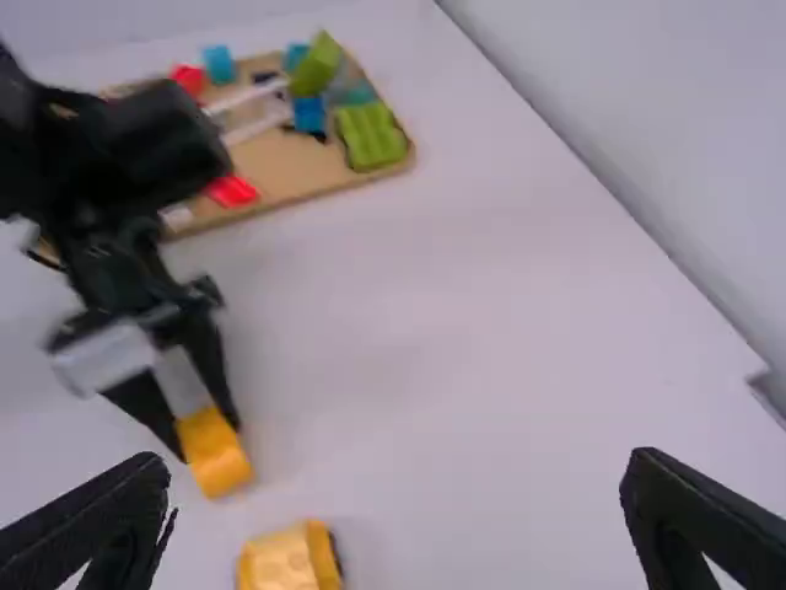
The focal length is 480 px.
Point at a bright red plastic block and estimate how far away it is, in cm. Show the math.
Position in the image: (230, 191)
Opposite edges: (210, 197), (252, 186)
Span in the image = sqrt((252 - 210)^2 + (197 - 186)^2) = 43 px
Real span: about 4.4 cm
Depth = focal length * real span / span in the image = 480 * 4.4 / 43 = 49.1 cm
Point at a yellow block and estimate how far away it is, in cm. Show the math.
Position in the image: (216, 460)
Opposite edges: (195, 413), (231, 490)
Span in the image = sqrt((231 - 195)^2 + (490 - 413)^2) = 85 px
Real span: about 5.6 cm
Depth = focal length * real span / span in the image = 480 * 5.6 / 85 = 31.6 cm
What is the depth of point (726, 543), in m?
0.066
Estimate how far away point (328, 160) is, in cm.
51.7
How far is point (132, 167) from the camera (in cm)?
27.8
